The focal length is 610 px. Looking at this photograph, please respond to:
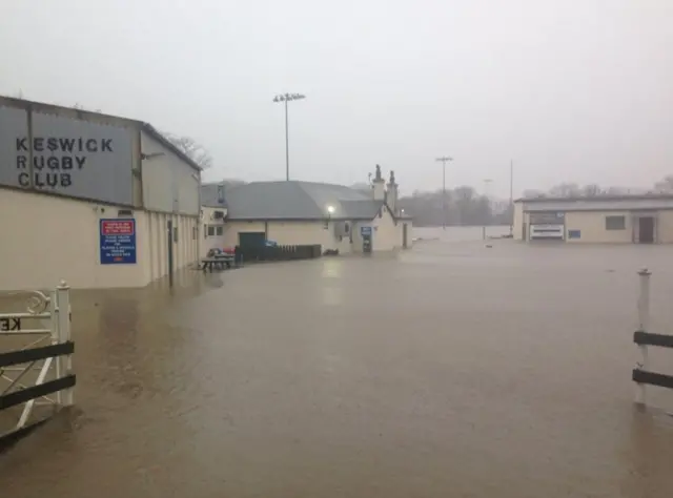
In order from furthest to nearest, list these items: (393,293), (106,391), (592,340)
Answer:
(393,293), (592,340), (106,391)

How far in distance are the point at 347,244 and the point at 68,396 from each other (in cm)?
4087

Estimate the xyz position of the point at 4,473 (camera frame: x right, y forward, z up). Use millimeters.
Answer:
(-2581, 4715, -1747)

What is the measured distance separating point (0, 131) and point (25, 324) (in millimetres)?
9956

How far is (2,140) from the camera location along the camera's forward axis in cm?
1870

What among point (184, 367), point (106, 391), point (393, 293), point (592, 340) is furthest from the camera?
point (393, 293)

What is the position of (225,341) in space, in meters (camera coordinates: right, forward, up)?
(-1.88, 10.25, -1.57)

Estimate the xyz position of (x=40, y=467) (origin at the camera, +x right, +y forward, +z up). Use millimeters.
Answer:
(-2364, 4840, -1742)

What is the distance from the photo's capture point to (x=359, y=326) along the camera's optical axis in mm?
11828

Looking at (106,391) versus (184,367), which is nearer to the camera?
(106,391)

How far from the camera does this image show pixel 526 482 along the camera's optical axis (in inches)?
179

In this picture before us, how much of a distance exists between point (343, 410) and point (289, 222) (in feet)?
127

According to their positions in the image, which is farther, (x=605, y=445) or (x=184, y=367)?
(x=184, y=367)

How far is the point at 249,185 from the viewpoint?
4981cm

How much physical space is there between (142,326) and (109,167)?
9.37 metres

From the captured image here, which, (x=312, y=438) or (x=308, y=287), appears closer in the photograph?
(x=312, y=438)

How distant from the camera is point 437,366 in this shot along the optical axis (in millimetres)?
8406

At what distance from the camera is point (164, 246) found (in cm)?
2439

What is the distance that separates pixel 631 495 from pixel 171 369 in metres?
5.83

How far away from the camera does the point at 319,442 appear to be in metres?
5.38

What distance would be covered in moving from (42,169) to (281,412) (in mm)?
16072

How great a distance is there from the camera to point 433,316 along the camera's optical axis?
1306 cm

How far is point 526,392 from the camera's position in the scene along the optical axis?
702 cm
